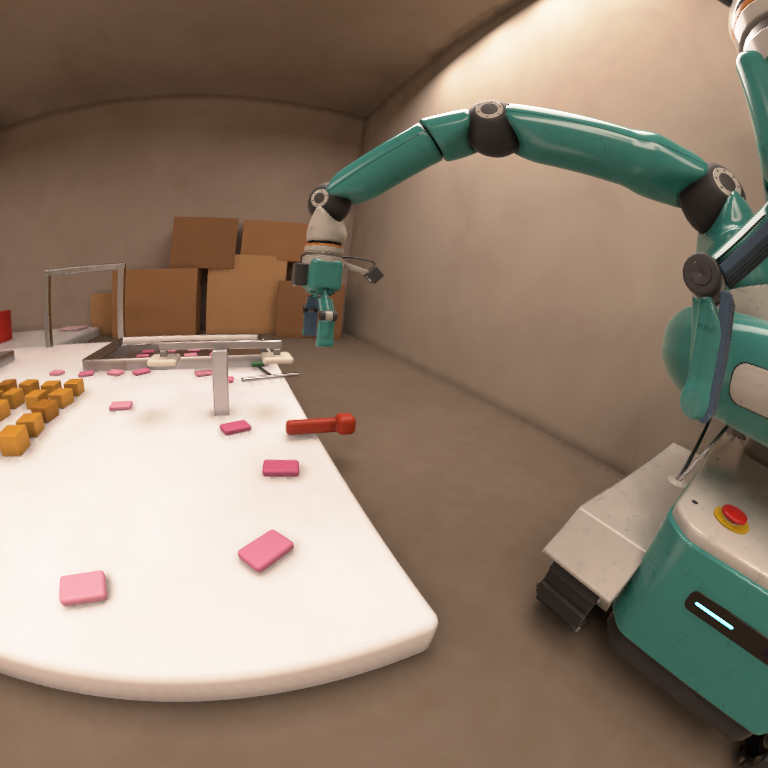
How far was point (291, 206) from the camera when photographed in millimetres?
2152

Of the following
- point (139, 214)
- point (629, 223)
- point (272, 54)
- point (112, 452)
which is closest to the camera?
point (112, 452)

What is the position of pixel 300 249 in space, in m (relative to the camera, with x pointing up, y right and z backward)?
(0.936, -0.581, -2.098)

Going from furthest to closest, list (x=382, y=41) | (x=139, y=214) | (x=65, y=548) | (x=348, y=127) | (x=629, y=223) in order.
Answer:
(x=348, y=127), (x=139, y=214), (x=382, y=41), (x=629, y=223), (x=65, y=548)

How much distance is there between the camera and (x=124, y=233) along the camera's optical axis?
1.656m

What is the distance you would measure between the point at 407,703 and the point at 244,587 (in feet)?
0.672

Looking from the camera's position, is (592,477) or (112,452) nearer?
(112,452)

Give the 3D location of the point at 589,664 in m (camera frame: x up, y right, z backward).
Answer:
(-0.329, 0.241, -0.228)

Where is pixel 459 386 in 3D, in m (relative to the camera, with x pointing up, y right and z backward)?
(-0.010, 0.313, -1.334)

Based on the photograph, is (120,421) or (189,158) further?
(189,158)

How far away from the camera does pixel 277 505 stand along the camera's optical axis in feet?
1.372

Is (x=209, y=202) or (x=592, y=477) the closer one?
(x=592, y=477)

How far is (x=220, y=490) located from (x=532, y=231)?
3.652 feet

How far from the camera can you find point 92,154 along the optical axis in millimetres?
1292

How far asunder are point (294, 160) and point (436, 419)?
7.425 ft

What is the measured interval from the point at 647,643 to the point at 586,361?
2.537ft

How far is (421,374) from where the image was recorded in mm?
1502

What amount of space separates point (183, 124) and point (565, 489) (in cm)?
301.7

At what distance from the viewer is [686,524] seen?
7.01 inches

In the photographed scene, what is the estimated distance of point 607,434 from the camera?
0.740m

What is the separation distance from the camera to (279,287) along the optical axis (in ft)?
6.540

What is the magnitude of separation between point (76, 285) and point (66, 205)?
2.130 ft

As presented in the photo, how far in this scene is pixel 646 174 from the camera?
0.836 feet
